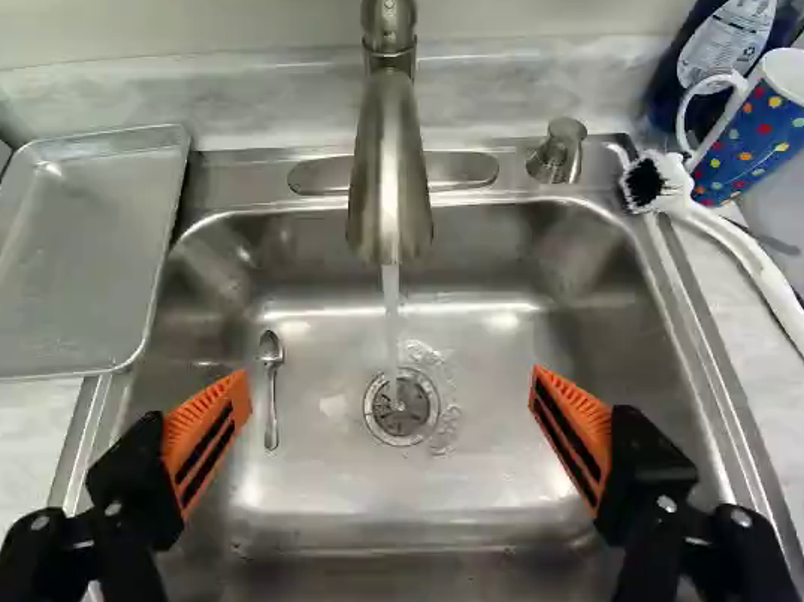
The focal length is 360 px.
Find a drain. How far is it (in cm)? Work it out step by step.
Position in the image: (399, 424)
Edge pixels: (365, 418), (438, 397)
Apparent size = √((438 - 365)² + (418 - 397)²) = 76 px
Real size ≈ 11.6 cm
Distance from the camera = focal length · real size / apparent size = 360 · 11.6 / 76 = 54.9 cm
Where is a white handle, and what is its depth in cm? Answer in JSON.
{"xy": [733, 76], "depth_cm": 32.4}
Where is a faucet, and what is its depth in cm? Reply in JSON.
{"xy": [390, 211], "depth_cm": 19.4}
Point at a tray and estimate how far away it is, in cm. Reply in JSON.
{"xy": [51, 298], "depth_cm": 38.3}
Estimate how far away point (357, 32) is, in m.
0.398
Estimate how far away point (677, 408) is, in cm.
34.6
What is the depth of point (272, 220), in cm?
45.0
